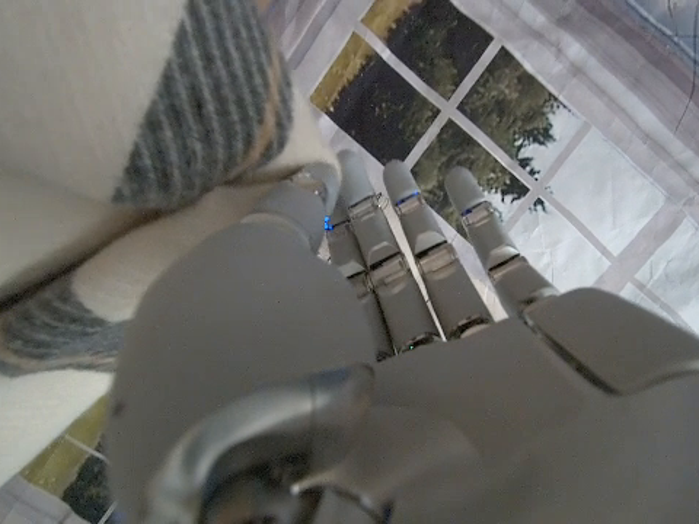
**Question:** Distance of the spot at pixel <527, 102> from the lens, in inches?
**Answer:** 12.8 in

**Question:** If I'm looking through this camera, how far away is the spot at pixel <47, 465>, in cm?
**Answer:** 42.7 cm

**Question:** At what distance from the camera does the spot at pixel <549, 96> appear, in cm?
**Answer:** 32.1 cm

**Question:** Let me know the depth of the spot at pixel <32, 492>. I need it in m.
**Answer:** 0.432 m

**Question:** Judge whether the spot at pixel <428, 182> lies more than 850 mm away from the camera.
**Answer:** nope

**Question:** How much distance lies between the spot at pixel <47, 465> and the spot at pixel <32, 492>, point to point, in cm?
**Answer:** 3.9 cm

